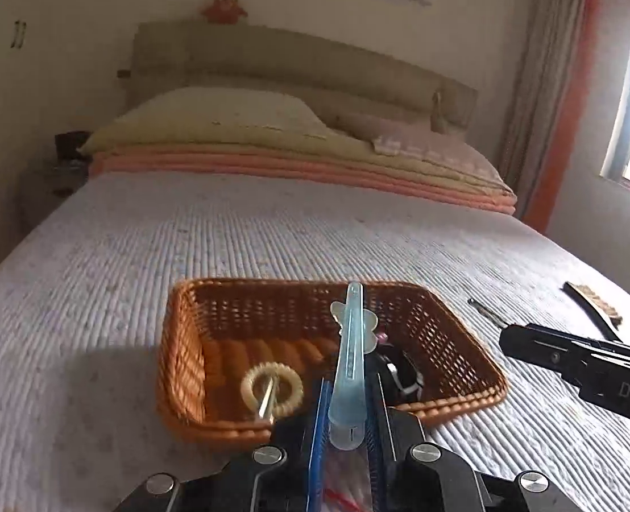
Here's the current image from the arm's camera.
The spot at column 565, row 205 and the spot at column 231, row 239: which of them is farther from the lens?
The spot at column 565, row 205.

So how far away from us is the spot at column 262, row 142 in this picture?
About 110.5 cm.

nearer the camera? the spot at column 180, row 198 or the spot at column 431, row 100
The spot at column 180, row 198.

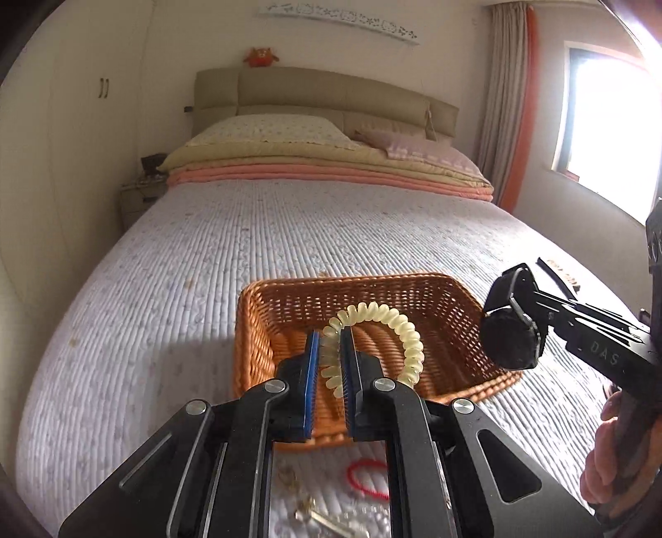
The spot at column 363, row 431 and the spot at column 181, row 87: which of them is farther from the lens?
The spot at column 181, row 87.

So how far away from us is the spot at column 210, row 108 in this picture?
About 119.3 cm.

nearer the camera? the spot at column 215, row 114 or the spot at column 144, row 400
The spot at column 144, row 400.

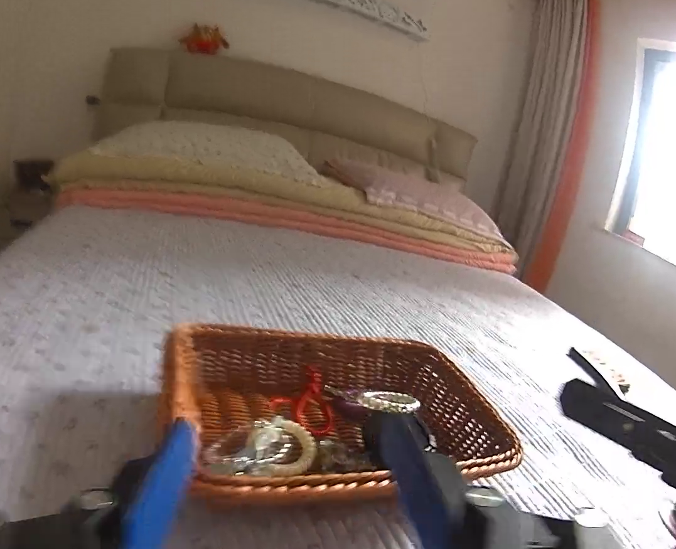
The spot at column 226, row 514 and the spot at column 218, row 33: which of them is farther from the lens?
The spot at column 218, row 33.

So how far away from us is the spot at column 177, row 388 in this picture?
About 24.1 cm.

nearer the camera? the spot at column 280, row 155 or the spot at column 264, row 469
The spot at column 264, row 469.

